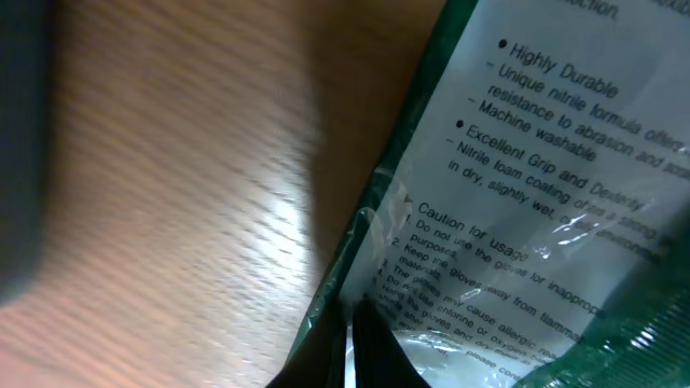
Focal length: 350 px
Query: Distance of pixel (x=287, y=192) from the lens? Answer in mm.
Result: Roughly 88 millimeters.
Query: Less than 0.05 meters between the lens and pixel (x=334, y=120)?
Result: no
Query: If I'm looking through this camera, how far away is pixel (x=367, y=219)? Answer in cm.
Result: Maybe 8.4 centimeters.
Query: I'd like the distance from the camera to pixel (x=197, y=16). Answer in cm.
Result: That's 7.7 centimeters.
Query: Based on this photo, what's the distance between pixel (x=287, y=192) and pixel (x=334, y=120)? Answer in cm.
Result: Approximately 2.2 centimeters.
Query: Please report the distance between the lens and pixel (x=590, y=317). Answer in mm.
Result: Depth: 83 millimeters.
